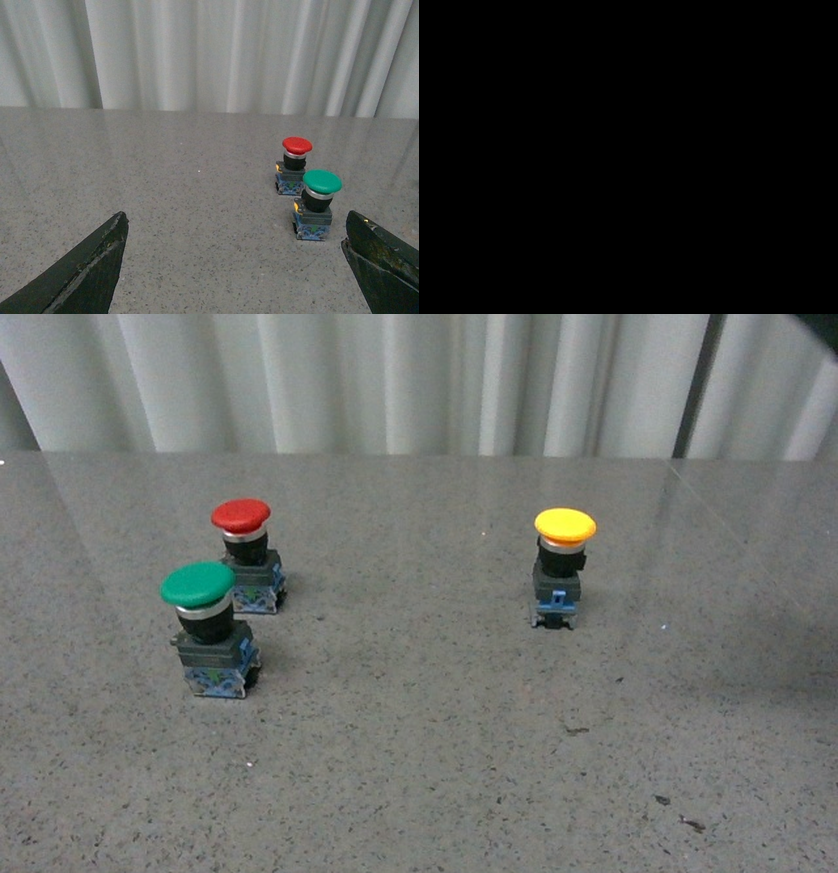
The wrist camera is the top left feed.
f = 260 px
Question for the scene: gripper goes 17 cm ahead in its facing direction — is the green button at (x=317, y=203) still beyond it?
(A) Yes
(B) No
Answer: B
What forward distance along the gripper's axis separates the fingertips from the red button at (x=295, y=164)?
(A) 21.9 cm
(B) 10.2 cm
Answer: A
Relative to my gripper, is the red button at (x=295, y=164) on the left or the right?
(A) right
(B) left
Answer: A
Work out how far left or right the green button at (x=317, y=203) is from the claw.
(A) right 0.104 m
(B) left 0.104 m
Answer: A
